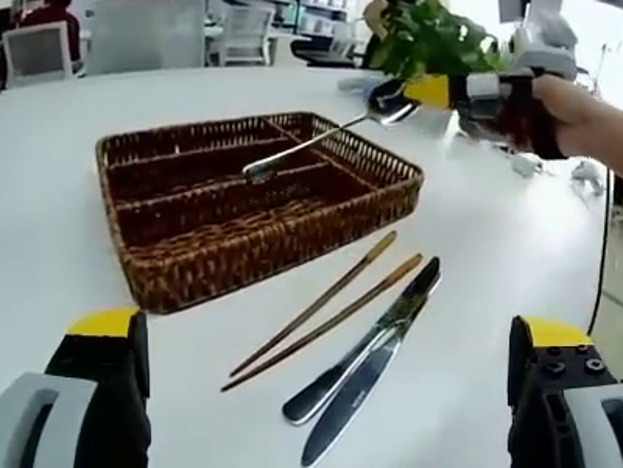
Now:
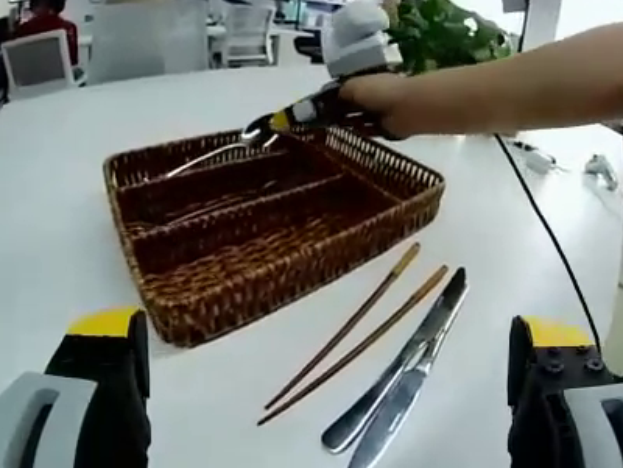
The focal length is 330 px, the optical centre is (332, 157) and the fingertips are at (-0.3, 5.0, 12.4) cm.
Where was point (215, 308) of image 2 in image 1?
[189, 274]
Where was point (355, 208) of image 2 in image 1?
[334, 196]
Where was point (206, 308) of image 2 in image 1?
[180, 273]
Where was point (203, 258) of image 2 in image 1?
[183, 234]
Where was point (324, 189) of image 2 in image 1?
[305, 176]
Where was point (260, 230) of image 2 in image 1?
[241, 211]
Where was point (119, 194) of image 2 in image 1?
[108, 171]
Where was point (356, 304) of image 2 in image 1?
[328, 284]
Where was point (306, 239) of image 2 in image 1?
[282, 220]
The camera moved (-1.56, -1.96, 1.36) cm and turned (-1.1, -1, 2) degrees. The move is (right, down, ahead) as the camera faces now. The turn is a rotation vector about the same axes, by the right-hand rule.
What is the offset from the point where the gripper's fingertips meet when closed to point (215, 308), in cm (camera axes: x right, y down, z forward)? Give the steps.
Match in image 1: (189, 274)
Lens distortion: too large to triangulate
Depth: about 19.5 cm
Right of the camera: about -7.9 cm
Down from the camera: about 10.1 cm
From the fingertips = (right, down, depth) - fingertips = (-7.9, 10.1, 19.5) - (-0.3, 5.0, 12.4) = (-7.6, 5.1, 7.1) cm
If I closed now, would that point be between the fingertips? no
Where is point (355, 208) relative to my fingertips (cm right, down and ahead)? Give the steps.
Match in image 1: (334, 196)
Lens distortion: small
Corrected for the turn = (334, 196) rotated by (1.1, 1, -2) degrees = (341, 189)
Disparity in y = 189 - 208 = -19 px
Pixels from centre = 189 - 157 = 32 px
Depth = (focal length * move down - pixels from centre * move ahead) / disparity = (330 * (-1.96) - 32 * 1.36) / (-19) = (-646.8 - 43.52) / (-19) = -690.32 / (-19) = 36.3 cm
Right of the camera = (x - centre x) * depth / focal length = (355 - 332) * 36.3 / 330 = 2.5 cm
Down from the camera = (y - centre y) * depth / focal length = (208 - 157) * 36.3 / 330 = 5.6 cm
From the fingertips = (right, down, depth) - fingertips = (2.5, 5.6, 36.3) - (-0.3, 5.0, 12.4) = (2.8, 0.6, 23.9) cm
If I closed now, would that point be between the fingertips? no
